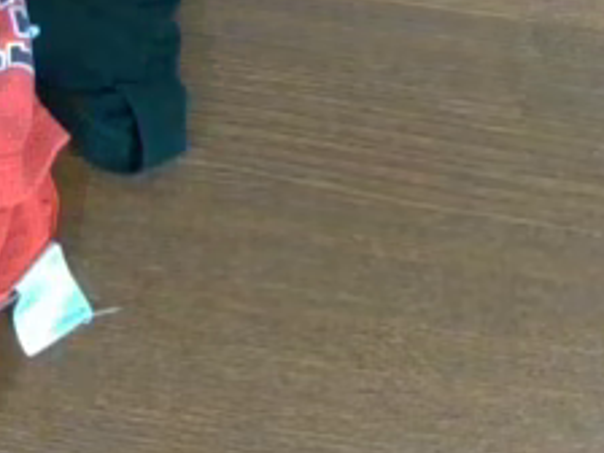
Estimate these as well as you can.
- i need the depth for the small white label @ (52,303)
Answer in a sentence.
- Along the camera's viewing axis, the small white label @ (52,303) is 371 millimeters out.
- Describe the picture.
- A blurry view of a brown wood-grain surface, mostly bare, with red fabric, dark folded fabric and a small white and light-blue item along the left side.
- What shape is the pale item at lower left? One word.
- Rectangular
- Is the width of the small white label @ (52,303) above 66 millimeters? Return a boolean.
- false
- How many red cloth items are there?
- There is one red cloth item.
